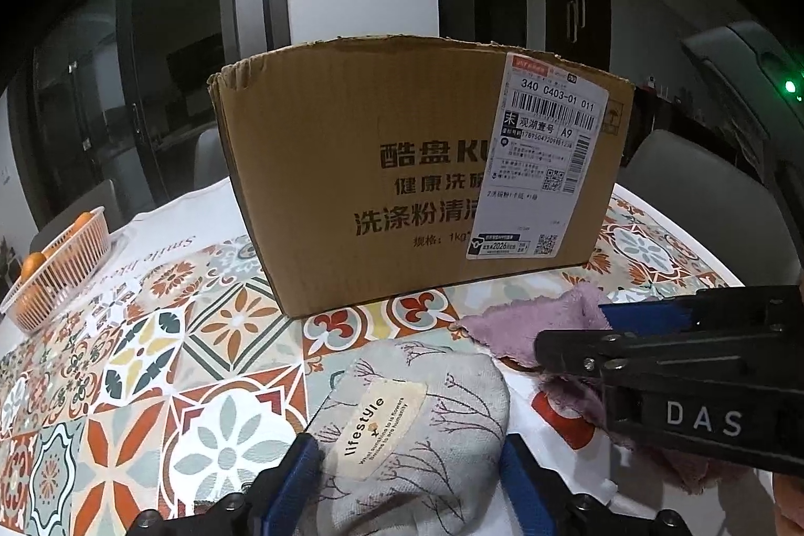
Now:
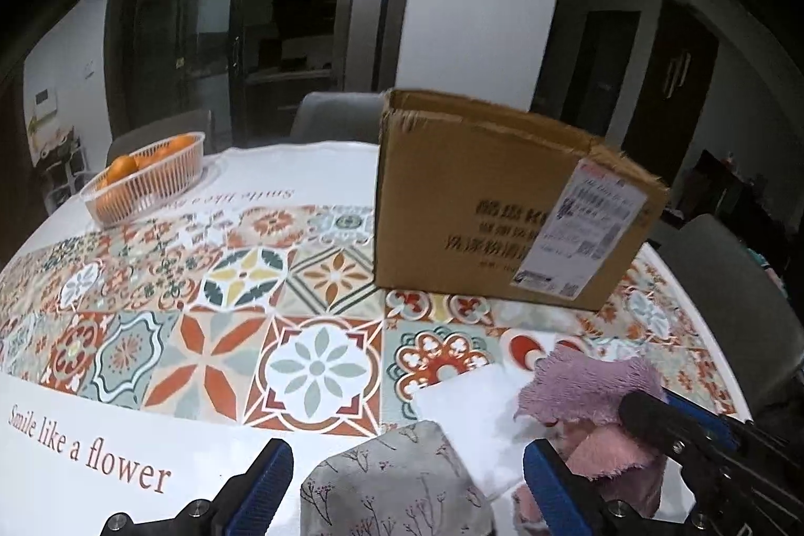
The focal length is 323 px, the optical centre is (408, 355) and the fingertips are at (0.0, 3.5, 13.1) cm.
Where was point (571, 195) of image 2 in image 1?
[511, 106]
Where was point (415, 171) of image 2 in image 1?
[272, 135]
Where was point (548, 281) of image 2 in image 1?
[516, 239]
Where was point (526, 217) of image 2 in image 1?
[458, 153]
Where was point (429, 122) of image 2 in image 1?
[269, 61]
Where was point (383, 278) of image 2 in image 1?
[290, 303]
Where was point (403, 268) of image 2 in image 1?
[311, 280]
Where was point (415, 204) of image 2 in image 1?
[292, 180]
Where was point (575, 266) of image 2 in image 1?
[546, 210]
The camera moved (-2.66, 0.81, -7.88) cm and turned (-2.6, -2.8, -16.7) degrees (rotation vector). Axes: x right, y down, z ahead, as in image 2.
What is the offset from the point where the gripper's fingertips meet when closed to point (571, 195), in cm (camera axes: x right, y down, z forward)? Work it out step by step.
Match in image 1: (511, 106)
Lens distortion: too large to triangulate
Estimated depth ≈ 18.6 cm
Right of the camera ≈ 11.5 cm
Down from the camera ≈ -11.3 cm
Offset = (right, down, depth) - fingertips = (11.5, -11.3, 18.6) - (0.0, 3.5, 13.1) = (11.5, -14.8, 5.5) cm
Between the fingers? no
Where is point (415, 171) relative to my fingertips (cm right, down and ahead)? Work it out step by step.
Match in image 1: (272, 135)
Lens distortion: too large to triangulate
Estimated depth ≈ 17.9 cm
Right of the camera ≈ 0.5 cm
Down from the camera ≈ -11.5 cm
Offset = (right, down, depth) - fingertips = (0.5, -11.5, 17.9) - (0.0, 3.5, 13.1) = (0.5, -15.0, 4.8) cm
Between the fingers? no
